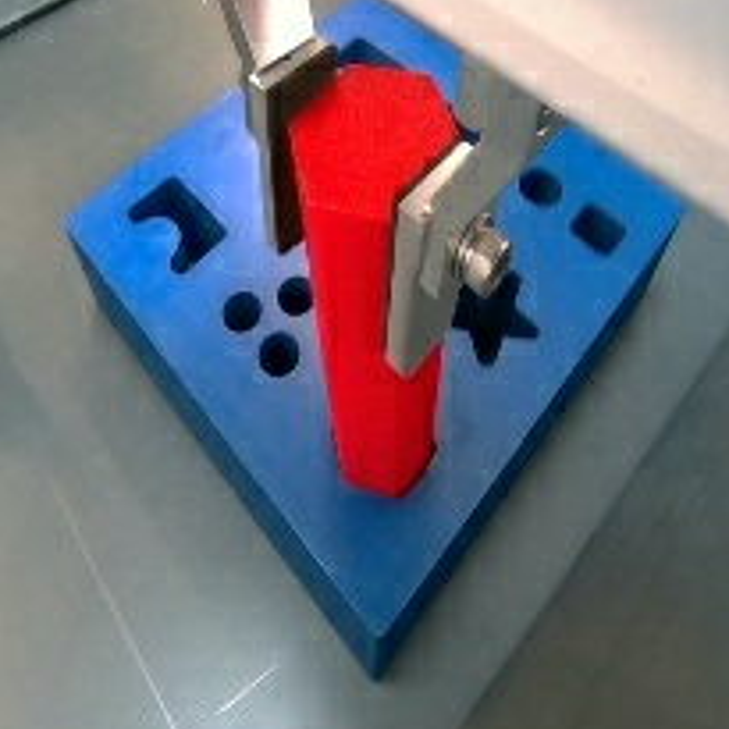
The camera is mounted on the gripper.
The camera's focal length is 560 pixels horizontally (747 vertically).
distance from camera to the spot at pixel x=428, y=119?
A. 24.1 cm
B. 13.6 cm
B. 13.6 cm

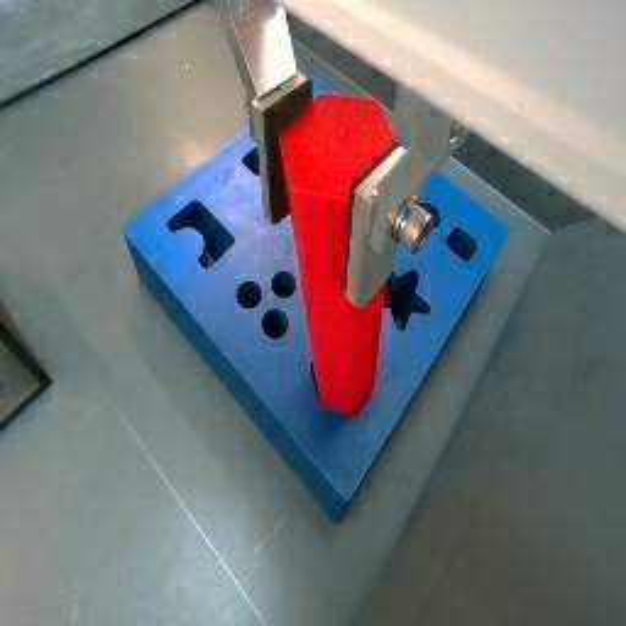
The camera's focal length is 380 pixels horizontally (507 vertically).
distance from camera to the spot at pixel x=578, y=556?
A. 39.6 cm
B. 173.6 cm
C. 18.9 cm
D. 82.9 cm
C. 18.9 cm

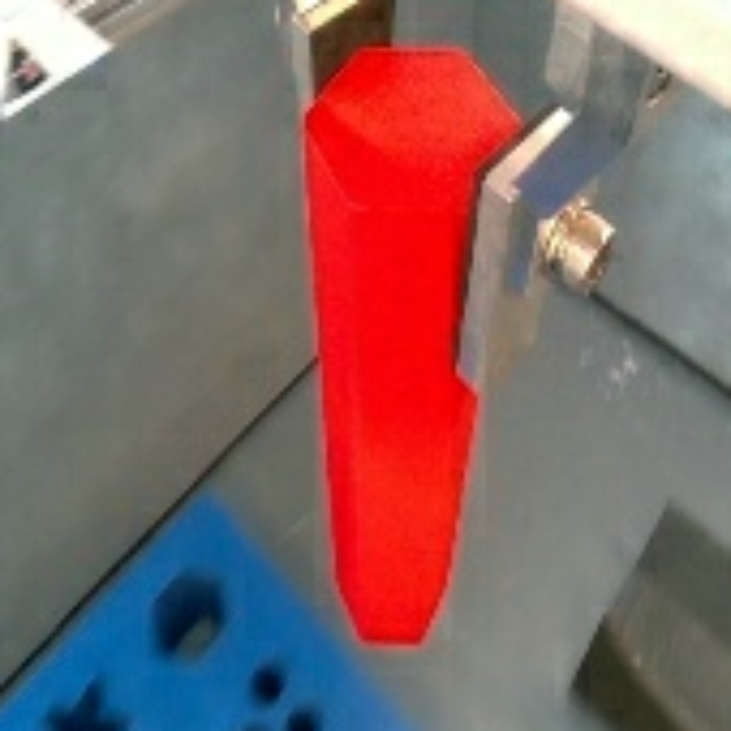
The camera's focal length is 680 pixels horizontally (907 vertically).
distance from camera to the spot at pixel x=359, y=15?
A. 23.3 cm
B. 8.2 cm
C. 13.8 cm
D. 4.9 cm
C. 13.8 cm

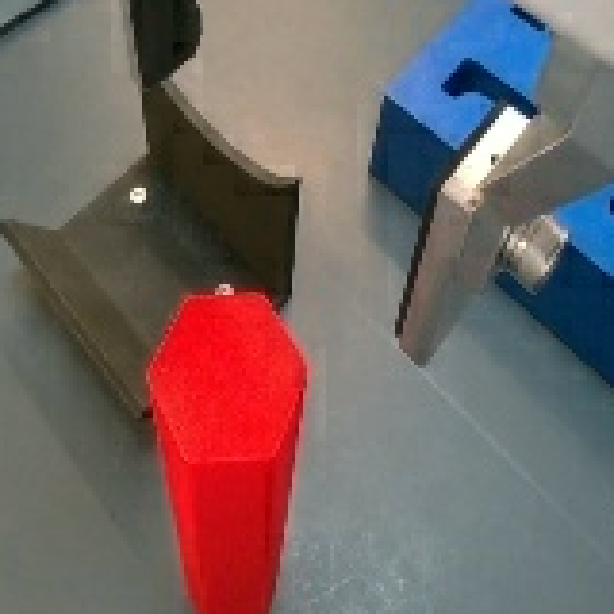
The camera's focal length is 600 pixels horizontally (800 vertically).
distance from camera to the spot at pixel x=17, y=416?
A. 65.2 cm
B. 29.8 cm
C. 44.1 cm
B. 29.8 cm

